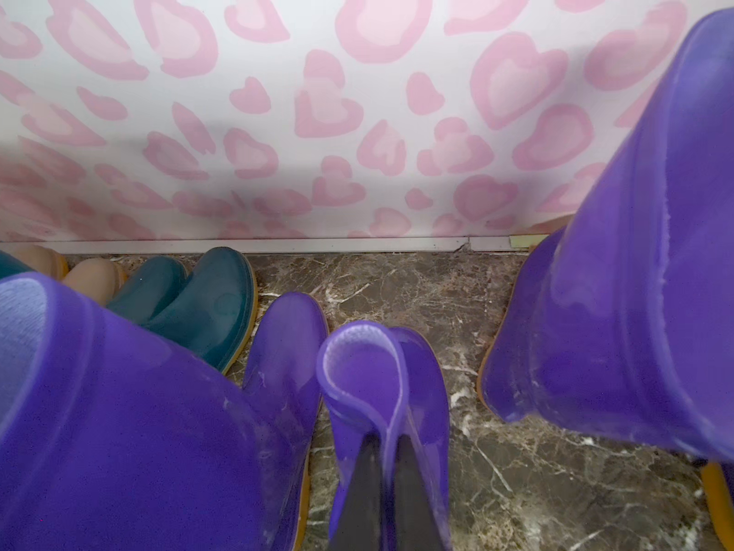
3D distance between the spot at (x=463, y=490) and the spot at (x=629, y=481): 155 millimeters
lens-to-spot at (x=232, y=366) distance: 365 millimeters
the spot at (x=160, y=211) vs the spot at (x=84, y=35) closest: the spot at (x=84, y=35)
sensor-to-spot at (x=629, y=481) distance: 275 millimeters
